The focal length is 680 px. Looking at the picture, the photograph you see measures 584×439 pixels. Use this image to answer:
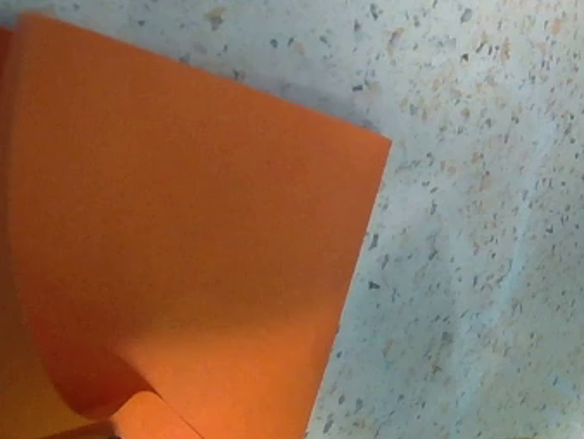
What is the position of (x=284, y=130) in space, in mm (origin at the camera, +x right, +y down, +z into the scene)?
(-1, -13, 99)

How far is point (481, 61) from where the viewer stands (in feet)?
0.45

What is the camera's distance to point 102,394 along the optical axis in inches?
3.59

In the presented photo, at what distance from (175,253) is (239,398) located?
0.108ft

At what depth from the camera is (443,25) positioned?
0.404 ft

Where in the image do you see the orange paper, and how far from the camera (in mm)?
[144, 258], 88 mm

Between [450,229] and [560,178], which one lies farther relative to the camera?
[560,178]

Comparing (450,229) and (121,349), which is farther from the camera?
(450,229)

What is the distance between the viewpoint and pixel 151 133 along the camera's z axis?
83mm

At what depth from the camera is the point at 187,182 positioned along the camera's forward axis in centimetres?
8.9

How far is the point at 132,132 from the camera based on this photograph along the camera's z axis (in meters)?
0.08

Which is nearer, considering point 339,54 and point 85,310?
point 85,310

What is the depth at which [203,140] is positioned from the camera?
0.09 m

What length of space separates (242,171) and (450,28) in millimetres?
55

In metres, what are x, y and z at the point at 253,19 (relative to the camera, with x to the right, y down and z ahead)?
(-0.005, -0.027, 0.090)

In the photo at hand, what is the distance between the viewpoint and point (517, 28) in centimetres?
14.4

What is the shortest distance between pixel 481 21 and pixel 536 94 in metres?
0.04

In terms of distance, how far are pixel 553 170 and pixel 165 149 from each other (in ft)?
0.43
